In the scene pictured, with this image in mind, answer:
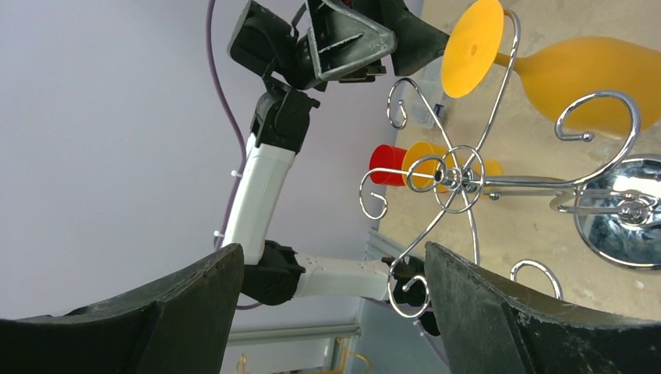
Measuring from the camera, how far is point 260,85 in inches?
30.31

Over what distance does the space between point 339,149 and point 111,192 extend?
0.520 metres

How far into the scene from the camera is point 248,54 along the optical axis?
377 millimetres

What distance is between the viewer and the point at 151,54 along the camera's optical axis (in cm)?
67.3

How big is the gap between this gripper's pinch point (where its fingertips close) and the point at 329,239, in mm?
782

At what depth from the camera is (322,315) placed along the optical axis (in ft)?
3.149

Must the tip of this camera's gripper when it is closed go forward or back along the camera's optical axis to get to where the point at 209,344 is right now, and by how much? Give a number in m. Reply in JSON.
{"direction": "back", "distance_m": 0.040}

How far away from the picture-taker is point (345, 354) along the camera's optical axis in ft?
3.296

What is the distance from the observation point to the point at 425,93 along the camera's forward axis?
2.523 feet

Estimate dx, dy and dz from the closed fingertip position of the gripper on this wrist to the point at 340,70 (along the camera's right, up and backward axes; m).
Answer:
(0.005, 0.135, -0.155)

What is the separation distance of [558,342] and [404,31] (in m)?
0.337

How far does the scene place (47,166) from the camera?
0.639 meters

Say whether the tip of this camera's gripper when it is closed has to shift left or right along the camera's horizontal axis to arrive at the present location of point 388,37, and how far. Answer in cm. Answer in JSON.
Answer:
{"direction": "right", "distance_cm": 4.3}

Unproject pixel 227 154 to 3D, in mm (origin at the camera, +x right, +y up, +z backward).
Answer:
(-250, 84, -771)

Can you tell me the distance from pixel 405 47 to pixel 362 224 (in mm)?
658

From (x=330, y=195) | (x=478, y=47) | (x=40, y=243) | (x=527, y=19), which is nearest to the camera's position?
(x=478, y=47)

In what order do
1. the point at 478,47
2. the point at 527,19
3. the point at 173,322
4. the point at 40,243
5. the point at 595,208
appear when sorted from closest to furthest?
the point at 173,322 < the point at 478,47 < the point at 595,208 < the point at 527,19 < the point at 40,243

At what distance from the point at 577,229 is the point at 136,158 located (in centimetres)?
80.0

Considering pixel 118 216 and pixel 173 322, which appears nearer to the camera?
pixel 173 322

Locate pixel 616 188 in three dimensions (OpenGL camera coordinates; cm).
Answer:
(36.1, 0.3, -43.1)

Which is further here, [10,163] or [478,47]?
[10,163]

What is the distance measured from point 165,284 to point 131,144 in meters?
0.715

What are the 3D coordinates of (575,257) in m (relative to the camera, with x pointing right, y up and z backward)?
(0.346, -0.095, -0.485)

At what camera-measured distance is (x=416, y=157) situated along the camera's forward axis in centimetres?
57.6

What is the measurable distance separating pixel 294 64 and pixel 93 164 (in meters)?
0.525

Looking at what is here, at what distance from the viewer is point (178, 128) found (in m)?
0.719

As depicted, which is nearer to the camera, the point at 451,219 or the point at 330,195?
the point at 451,219
